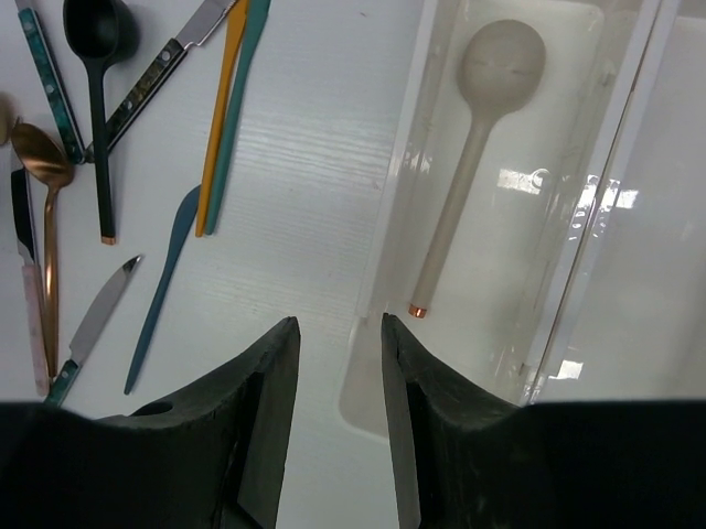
Which horizontal direction in the frame leads the teal handle at (224, 168) to the teal-patterned handle at (52, 85)? -> Left
Is it more than 630 millimetres in a straight line from the gripper's fingertips to the steel knife at (170, 60)? -> No
Would going 400 millimetres forward take the gripper's fingertips beyond the copper spoon at (42, 157)? -> Yes
From the gripper, is the copper spoon at (42, 157) toward the right or left edge of the image? -> Left
If the teal handle at (224, 168) is your reference, is the steel knife at (170, 60) up or down in this image? -> Up
do the fingertips overshoot the teal handle at (224, 168) when the gripper goes 87 millimetres forward? -> No
